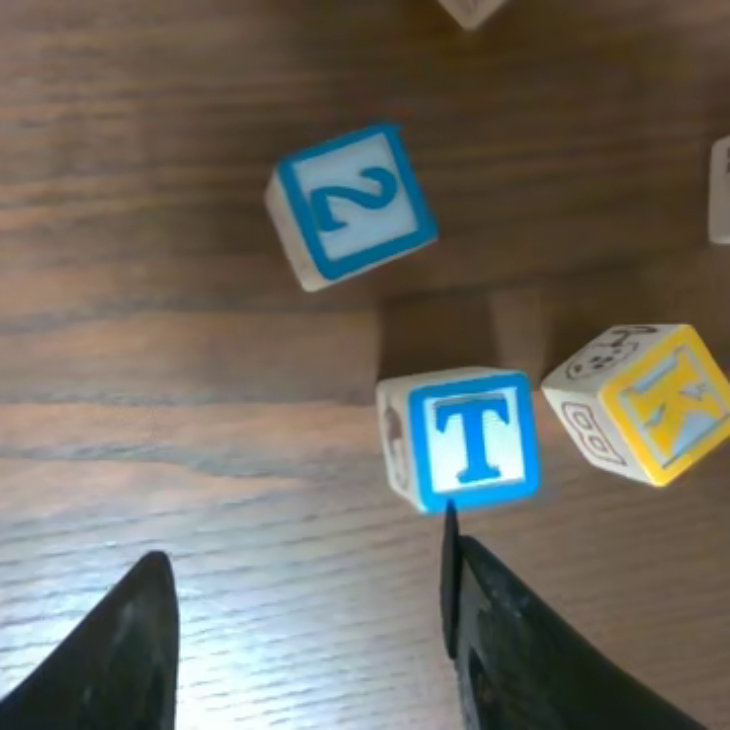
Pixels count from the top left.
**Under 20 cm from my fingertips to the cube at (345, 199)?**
yes

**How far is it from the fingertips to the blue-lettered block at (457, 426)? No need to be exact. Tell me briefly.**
Around 7 cm to the blue-lettered block at (457, 426).

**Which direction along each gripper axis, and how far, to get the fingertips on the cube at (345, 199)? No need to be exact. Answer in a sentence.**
Go 1 cm to the right, 4 cm up and 8 cm forward.

